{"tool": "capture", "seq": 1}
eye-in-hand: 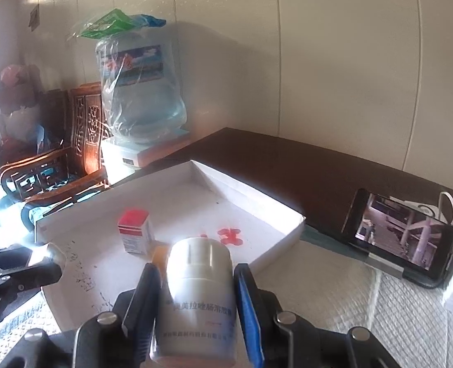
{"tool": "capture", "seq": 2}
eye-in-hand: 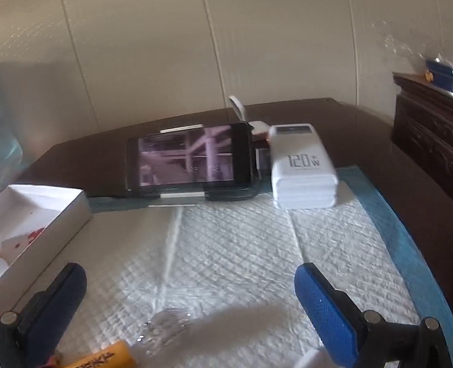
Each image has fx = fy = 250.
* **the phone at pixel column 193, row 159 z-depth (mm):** 279
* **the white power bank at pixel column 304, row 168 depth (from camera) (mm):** 245
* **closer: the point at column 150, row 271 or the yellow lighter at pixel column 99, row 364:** yellow lighter at pixel column 99, row 364
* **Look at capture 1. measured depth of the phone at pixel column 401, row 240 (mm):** 262
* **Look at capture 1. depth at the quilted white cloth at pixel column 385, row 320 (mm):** 210
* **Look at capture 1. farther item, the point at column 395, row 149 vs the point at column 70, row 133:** point at column 70, row 133
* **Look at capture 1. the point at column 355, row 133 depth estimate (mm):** 623
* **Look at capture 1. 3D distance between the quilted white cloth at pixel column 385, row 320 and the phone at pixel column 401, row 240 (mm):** 104
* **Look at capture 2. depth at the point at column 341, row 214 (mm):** 238
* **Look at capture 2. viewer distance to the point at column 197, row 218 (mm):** 266
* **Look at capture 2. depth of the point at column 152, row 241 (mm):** 242
